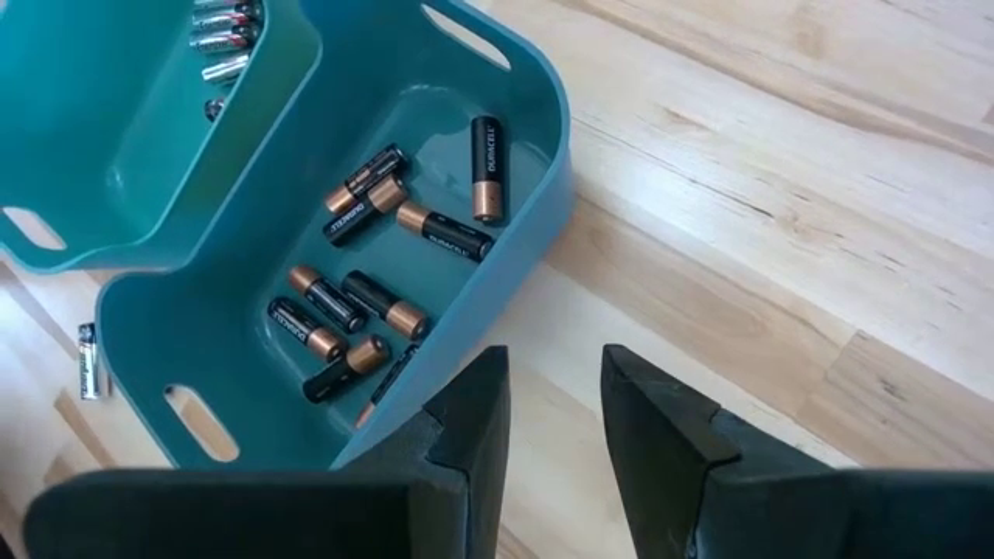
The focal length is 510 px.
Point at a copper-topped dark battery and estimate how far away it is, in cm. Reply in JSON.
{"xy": [367, 356], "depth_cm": 24.7}
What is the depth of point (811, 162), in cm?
20.3
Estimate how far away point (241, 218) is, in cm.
25.0
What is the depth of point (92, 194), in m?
0.33
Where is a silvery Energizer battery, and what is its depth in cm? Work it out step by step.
Location: (90, 388)
Edge pixels: (85, 325), (90, 399)
Apparent size = √((90 − 85)² + (399 − 325)²) = 74 px
Actual size ≈ 4.8 cm
Distance from the camera = focal length × actual size ÷ apparent size = 510 × 4.8 ÷ 74 = 33.1 cm
